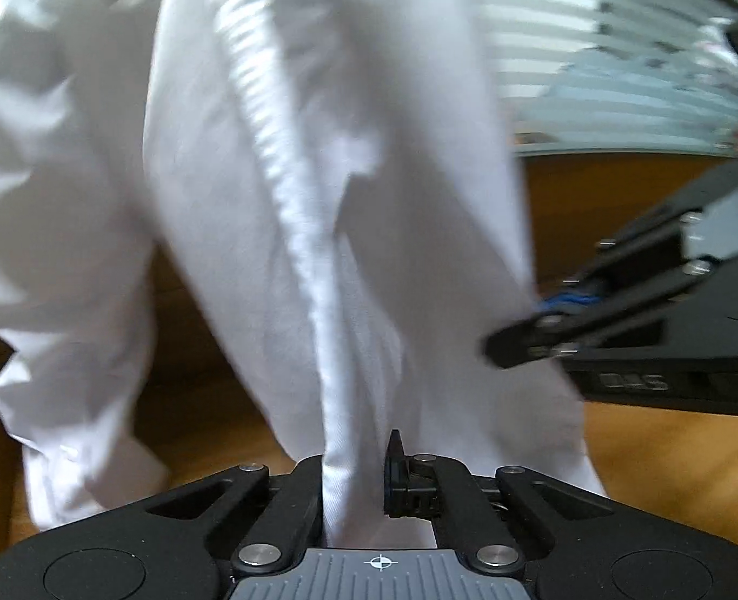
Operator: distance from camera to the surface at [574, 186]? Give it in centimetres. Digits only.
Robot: 33.0
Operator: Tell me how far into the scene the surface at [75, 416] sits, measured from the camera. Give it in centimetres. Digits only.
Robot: 20.4
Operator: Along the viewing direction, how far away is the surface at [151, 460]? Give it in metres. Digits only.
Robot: 0.238
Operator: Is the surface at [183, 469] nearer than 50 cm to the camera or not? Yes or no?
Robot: yes
